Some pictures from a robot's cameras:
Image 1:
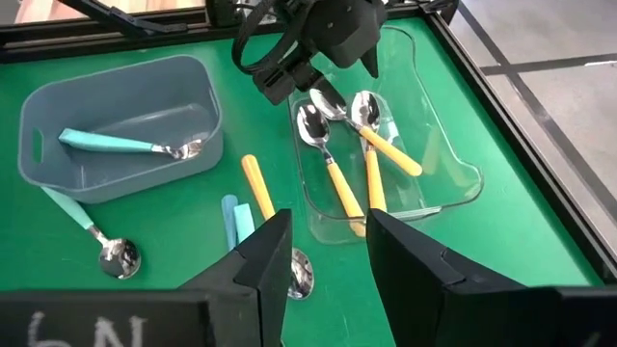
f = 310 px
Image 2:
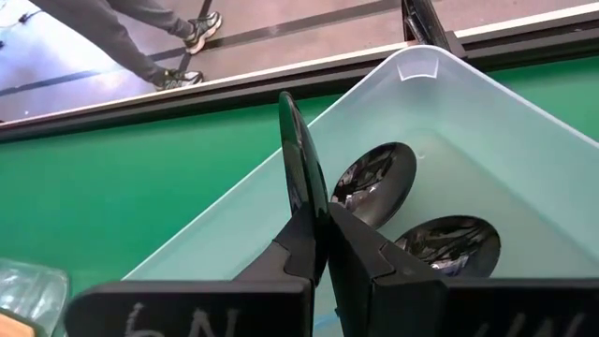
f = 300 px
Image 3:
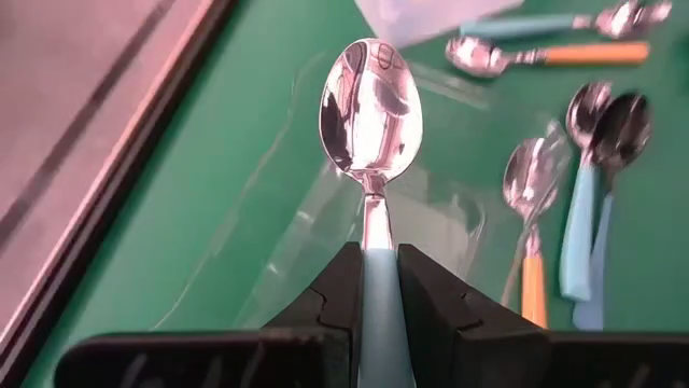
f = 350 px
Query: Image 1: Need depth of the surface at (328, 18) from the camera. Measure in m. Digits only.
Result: 0.276
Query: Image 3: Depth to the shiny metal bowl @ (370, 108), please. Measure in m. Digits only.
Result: 0.127
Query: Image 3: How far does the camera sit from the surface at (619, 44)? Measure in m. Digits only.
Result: 0.340
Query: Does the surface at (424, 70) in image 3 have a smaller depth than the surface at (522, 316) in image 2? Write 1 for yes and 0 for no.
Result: 0
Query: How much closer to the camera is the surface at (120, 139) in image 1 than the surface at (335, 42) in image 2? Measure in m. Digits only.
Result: 1.039
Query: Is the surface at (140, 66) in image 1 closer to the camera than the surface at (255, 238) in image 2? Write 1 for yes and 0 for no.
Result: 0
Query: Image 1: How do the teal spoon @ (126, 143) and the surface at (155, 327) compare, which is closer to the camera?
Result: surface at (155, 327)
